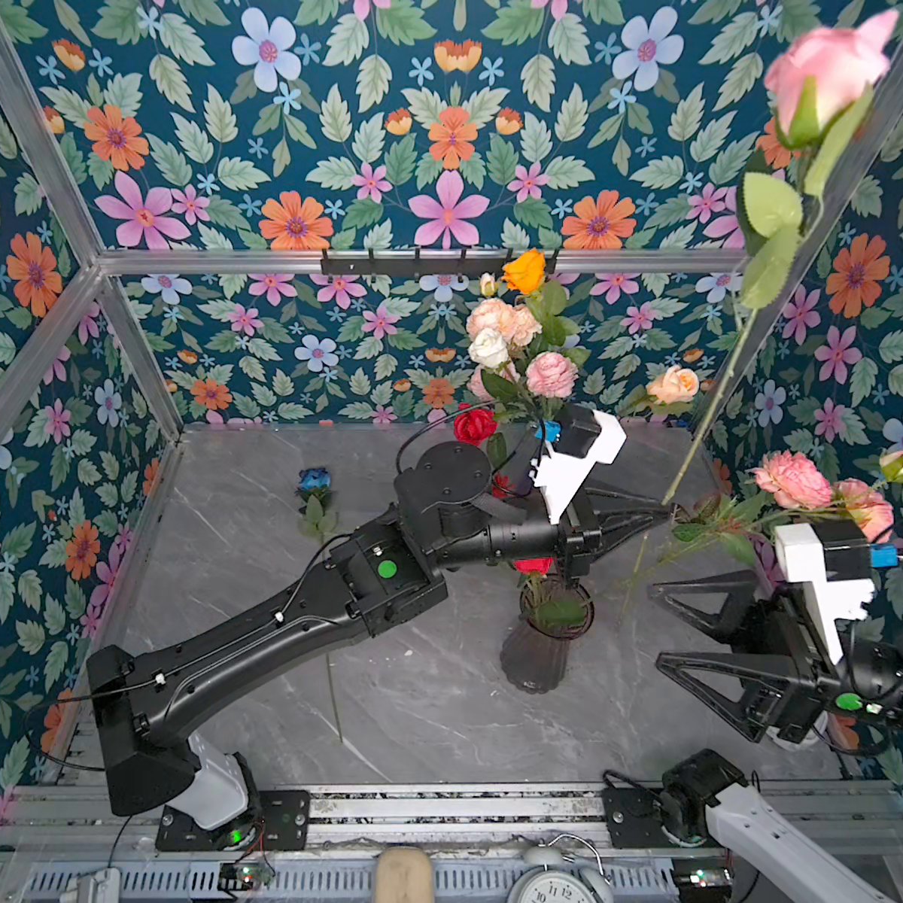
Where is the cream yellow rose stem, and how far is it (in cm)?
(671, 393), 68.6 cm
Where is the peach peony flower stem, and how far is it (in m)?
(519, 323), 0.849 m
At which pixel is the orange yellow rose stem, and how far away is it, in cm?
(525, 271), 82.3 cm
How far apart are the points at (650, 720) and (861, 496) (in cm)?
47.1
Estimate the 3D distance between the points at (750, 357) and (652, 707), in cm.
69.8
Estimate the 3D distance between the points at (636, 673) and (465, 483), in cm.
65.6
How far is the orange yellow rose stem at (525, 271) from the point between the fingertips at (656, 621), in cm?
57.8
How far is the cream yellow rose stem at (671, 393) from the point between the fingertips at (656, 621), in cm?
36.3
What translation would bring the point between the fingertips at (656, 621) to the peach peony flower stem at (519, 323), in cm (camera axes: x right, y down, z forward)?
-2.2, -34.9, 42.2
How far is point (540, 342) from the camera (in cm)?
89.2
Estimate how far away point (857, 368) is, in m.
0.839
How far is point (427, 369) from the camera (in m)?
1.146
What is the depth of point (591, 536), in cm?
42.7
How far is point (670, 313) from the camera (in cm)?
104.6
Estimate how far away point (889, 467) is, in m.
0.502
